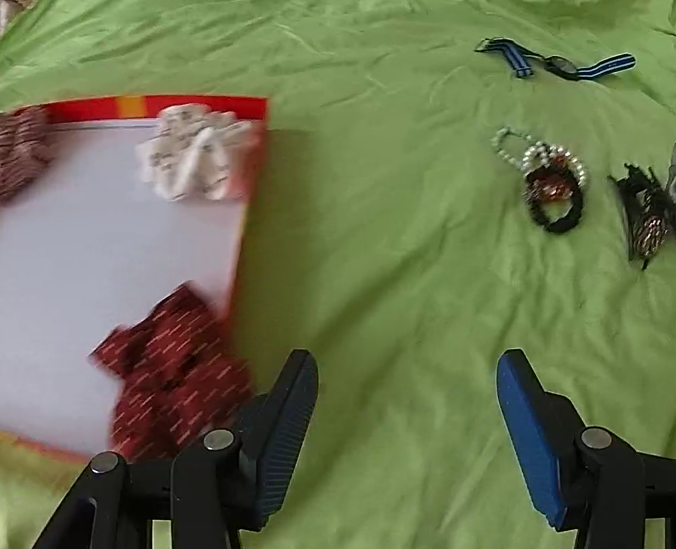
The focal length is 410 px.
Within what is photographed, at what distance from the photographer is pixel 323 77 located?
350 millimetres

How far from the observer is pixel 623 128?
0.35 meters

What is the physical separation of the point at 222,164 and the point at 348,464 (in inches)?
7.37

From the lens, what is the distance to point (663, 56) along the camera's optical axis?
0.37 m

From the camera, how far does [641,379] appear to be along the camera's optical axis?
21.1 centimetres

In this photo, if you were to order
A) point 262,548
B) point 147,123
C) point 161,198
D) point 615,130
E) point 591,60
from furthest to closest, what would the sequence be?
1. point 591,60
2. point 615,130
3. point 147,123
4. point 161,198
5. point 262,548

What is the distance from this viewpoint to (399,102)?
1.104 feet

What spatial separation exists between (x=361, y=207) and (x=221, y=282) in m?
0.11

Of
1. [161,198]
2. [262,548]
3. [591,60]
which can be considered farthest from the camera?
[591,60]

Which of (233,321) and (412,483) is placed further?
(233,321)

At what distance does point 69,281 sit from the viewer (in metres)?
0.23

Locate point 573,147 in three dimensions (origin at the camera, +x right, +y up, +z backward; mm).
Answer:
(221, 122, -332)

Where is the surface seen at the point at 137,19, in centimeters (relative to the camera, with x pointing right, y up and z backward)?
(-26.7, 30.6, -39.7)

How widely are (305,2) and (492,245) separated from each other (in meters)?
0.40

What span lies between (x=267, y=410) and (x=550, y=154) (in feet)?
1.10

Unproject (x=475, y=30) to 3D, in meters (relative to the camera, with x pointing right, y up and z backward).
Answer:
(0.156, 0.297, -0.416)

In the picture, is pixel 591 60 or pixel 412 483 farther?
pixel 591 60

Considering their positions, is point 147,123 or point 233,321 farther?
point 147,123

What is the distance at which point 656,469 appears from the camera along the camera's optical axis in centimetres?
5.5

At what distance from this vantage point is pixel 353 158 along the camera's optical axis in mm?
298

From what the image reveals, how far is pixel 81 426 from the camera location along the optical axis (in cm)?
18.3

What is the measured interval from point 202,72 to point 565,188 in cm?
34.7

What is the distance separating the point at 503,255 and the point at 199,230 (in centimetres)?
20.3
